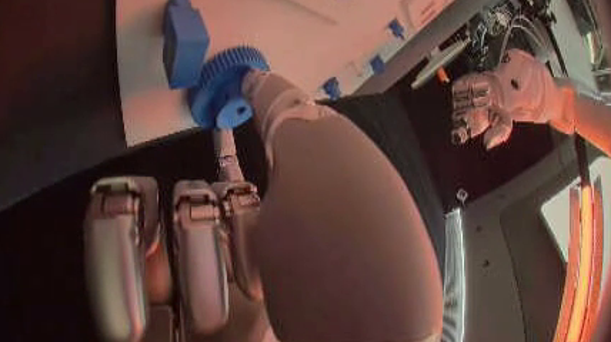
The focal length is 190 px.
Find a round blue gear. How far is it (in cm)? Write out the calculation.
Pixel: (217, 99)
Edges: (210, 127), (242, 46)
Span in the image = sqrt((242 - 210)**2 + (127 - 46)**2) = 87 px
True span ~ 5.2 cm
Depth = focal length * true span / span in the image = 190 * 5.2 / 87 = 11.4 cm
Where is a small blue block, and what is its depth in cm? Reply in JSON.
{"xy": [186, 37], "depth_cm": 5.3}
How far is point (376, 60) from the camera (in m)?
0.25
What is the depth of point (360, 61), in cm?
24.4
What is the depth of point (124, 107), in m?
0.09
